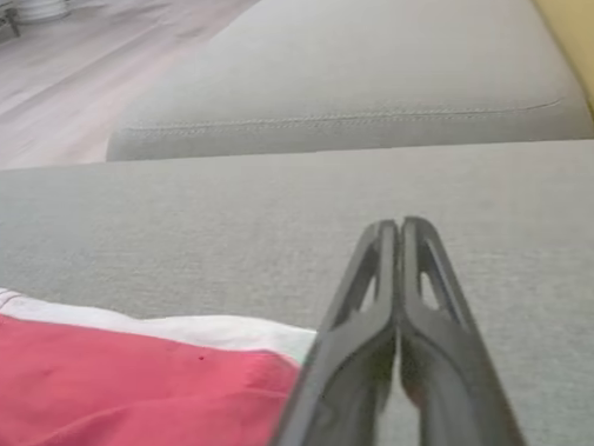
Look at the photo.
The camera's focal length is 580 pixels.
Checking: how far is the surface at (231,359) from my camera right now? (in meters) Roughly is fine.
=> 0.21
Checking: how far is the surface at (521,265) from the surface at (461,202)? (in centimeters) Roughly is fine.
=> 7
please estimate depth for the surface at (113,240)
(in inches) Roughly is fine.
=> 14
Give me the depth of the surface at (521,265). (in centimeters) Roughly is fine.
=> 27
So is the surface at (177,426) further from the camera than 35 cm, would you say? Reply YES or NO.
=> NO.
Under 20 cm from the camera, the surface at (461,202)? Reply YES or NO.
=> NO.
